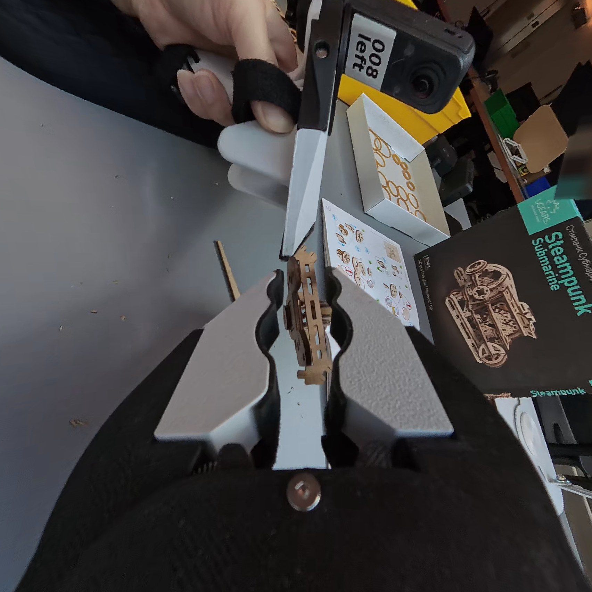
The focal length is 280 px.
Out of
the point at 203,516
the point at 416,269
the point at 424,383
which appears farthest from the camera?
the point at 416,269

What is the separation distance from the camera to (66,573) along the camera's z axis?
4.6 cm

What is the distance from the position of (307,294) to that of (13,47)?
21.2 centimetres

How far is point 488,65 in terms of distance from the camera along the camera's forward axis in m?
4.513

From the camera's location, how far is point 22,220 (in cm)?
14.8

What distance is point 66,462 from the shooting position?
12.9 centimetres

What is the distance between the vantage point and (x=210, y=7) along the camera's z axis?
14.7cm

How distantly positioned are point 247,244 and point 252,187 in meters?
0.056

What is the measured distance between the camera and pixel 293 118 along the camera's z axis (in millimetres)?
152

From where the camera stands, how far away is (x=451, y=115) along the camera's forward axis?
46.9cm

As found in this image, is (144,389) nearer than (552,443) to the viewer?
Yes

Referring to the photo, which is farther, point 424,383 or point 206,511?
point 424,383

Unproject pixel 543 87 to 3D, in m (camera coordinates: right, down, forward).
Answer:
(3.695, -3.104, 3.980)

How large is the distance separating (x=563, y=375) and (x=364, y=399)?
0.294m

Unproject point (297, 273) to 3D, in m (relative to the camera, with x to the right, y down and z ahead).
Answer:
(0.002, -0.013, 0.151)

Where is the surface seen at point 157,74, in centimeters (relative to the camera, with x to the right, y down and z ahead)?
(-8.7, -14.1, 18.2)

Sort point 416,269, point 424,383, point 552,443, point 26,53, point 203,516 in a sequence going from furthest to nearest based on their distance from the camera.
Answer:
point 552,443 > point 416,269 > point 26,53 > point 424,383 > point 203,516

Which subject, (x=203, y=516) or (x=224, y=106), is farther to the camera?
(x=224, y=106)

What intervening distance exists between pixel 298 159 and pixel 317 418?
7.00 inches

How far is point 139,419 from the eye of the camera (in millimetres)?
68

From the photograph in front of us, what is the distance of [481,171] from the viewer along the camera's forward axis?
1.765m

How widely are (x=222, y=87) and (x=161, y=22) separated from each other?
0.044 m
